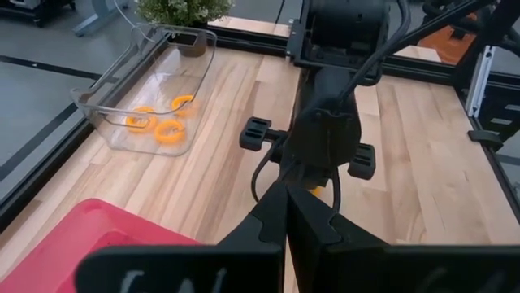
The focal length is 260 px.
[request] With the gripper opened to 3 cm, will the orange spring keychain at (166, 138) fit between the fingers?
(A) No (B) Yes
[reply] A
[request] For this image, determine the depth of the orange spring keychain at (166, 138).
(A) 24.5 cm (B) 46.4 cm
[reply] B
